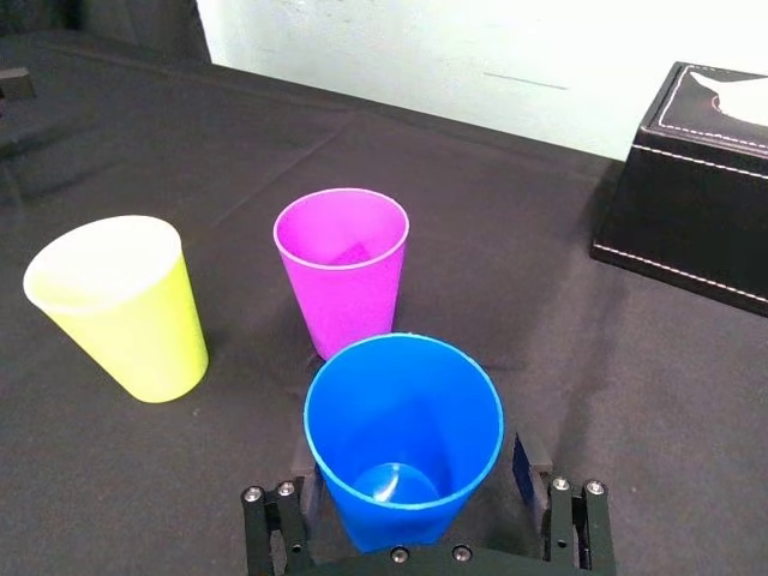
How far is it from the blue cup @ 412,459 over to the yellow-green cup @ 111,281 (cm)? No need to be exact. 17 cm
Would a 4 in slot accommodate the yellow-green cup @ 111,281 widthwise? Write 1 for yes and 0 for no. 1
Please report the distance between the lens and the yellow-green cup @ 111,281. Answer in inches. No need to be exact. 9 in
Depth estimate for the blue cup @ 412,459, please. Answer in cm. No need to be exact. 21 cm
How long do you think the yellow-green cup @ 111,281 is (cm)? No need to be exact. 9 cm
